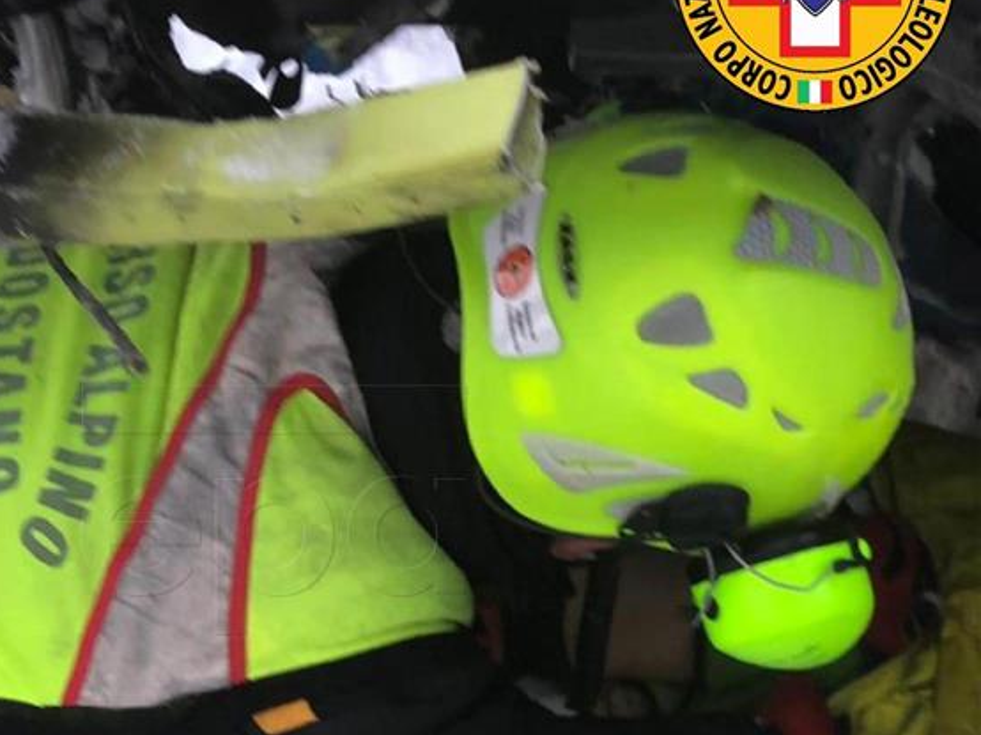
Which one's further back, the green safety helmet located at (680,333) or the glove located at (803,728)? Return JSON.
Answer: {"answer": "glove"}
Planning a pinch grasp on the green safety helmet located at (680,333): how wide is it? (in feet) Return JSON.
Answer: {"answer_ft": 0.8}
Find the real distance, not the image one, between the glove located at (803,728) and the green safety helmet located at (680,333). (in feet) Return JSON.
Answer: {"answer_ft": 1.2}
